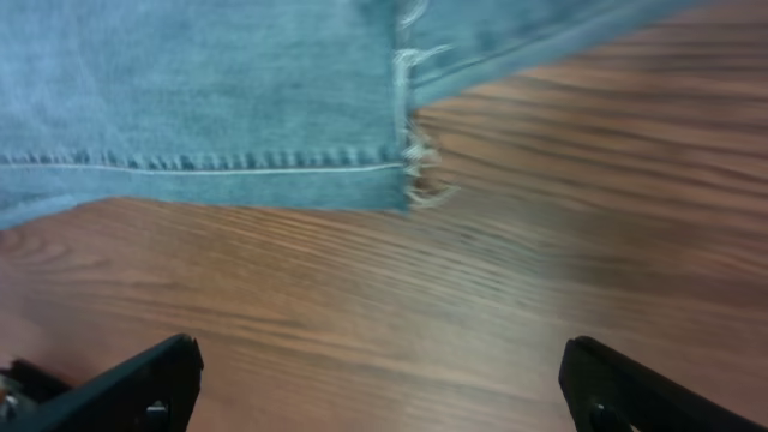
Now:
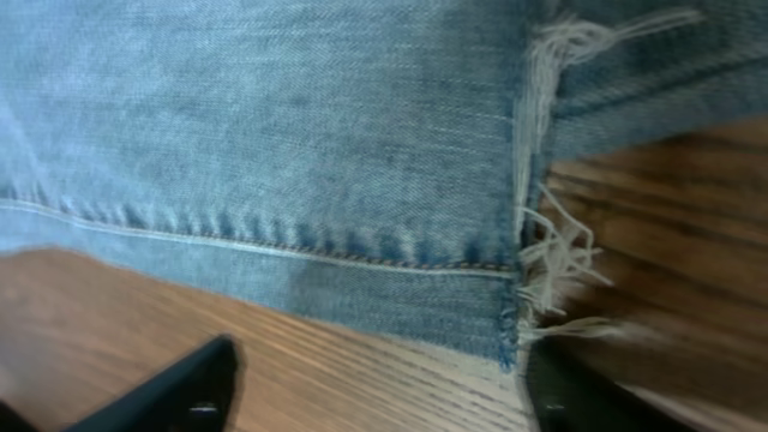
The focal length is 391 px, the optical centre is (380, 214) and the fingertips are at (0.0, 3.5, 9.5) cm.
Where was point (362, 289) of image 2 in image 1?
[332, 184]
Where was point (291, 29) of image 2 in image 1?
[291, 49]
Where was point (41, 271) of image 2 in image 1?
[90, 224]
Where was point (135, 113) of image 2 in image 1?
[195, 96]
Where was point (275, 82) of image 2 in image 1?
[283, 76]
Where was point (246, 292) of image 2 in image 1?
[264, 200]
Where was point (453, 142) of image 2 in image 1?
[370, 102]
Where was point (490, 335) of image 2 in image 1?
[395, 197]
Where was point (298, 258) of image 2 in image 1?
[295, 173]
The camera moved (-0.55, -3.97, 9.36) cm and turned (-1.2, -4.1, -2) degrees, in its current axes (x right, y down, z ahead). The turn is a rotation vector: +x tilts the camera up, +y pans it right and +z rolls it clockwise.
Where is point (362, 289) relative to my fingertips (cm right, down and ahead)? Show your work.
Match in image 1: (332, 184)
Lens distortion: small
Corrected for the turn = (332, 184) rotated by (1.2, 4.1, 2) degrees = (361, 175)
Parallax in y = 175 - 289 = -114 px
Pixels from centre = 175 - 214 = -39 px
Depth = (focal length * move down - pixels from centre * move ahead) / parallax = (391 * (-3.97) - (-39) * 9.36) / (-114) = (-1552.27 - (-365.04)) / (-114) = -1187.23 / (-114) = 10.4 cm
Right of the camera = (x - centre x) * depth / focal length = (362 - 380) * 10.4 / 391 = -0.5 cm
Down from the camera = (y - centre y) * depth / focal length = (289 - 214) * 10.4 / 391 = 2.0 cm
Offset = (right, down, depth) - fingertips = (-0.5, 2.0, 10.4) - (0.0, 3.5, 9.5) = (-0.5, -1.5, 0.9) cm
Between the fingers? maybe
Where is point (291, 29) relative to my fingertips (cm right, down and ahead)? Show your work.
Match in image 1: (291, 49)
Lens distortion: small
Corrected for the turn = (291, 49) rotated by (1.2, 4.1, 2) degrees = (325, 39)
Parallax in x = 325 - 291 = 34 px
Pixels from centre = 325 - 380 = -55 px
Depth = (focal length * move right - pixels from centre * move ahead) / parallax = (391 * (-0.55) - (-55) * 9.36) / 34 = (-215.05 - (-514.8)) / 34 = 299.75 / 34 = 8.8 cm
Right of the camera = (x - centre x) * depth / focal length = (291 - 380) * 8.8 / 391 = -2.0 cm
Down from the camera = (y - centre y) * depth / focal length = (29 - 214) * 8.8 / 391 = -4.2 cm
Offset = (right, down, depth) - fingertips = (-2.0, -4.2, 8.8) - (0.0, 3.5, 9.5) = (-2.0, -7.7, -0.7) cm
Between the fingers? no
